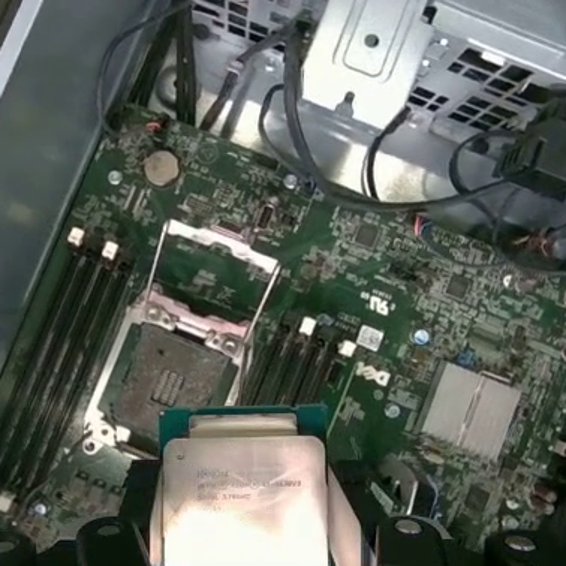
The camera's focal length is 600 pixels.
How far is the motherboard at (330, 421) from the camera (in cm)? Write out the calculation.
Physical span ~ 30.9 cm
Edge pixels: (34, 302), (551, 511)
Apparent span = sqrt((551 - 34)**2 + (511 - 302)**2) = 558 px
Depth = focal length * physical span / apparent span = 600 * 30.9 / 558 = 33.2 cm
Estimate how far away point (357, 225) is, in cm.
33.8
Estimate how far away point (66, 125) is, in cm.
29.0
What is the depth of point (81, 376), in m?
0.33
